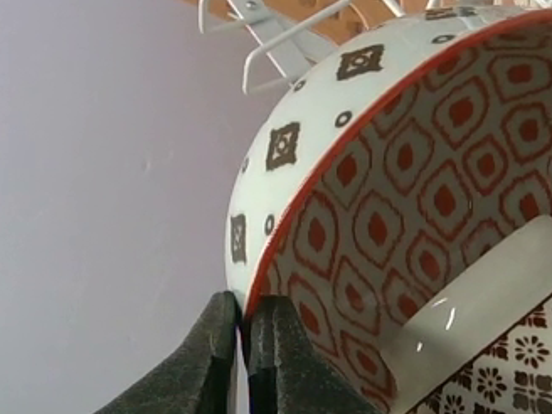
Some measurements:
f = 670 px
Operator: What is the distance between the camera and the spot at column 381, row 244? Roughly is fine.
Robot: approx. 19 centimeters
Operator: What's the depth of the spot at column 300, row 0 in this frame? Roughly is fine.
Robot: approx. 53 centimeters
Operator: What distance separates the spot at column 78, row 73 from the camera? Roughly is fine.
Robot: approx. 61 centimeters
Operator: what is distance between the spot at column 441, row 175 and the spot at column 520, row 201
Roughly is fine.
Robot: approx. 3 centimeters
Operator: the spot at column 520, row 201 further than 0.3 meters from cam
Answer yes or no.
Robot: no
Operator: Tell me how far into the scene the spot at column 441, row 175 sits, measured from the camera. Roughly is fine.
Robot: approx. 19 centimeters
